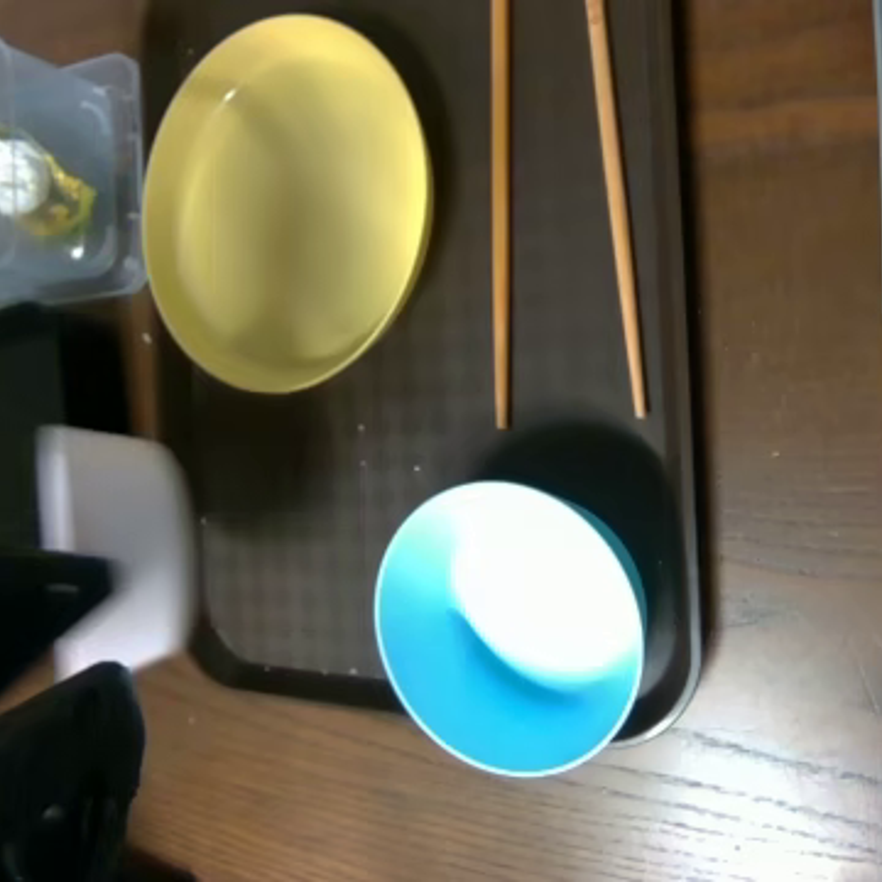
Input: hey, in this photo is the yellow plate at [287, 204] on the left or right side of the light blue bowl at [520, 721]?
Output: left
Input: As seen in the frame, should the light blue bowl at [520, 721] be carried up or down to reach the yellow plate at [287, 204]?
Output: up
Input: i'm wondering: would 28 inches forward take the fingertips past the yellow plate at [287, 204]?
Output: yes
